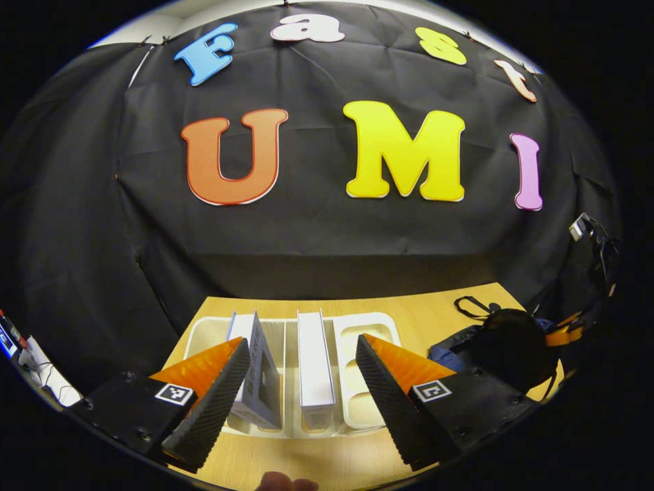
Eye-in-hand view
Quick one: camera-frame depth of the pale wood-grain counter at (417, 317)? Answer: 559 mm
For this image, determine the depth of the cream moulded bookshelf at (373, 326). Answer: 325 mm
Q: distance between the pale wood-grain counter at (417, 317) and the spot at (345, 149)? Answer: 538 mm
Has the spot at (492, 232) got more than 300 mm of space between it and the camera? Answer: Yes
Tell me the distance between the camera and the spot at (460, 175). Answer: 490 mm
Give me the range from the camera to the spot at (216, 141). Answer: 430 mm
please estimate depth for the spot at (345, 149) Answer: 454 mm
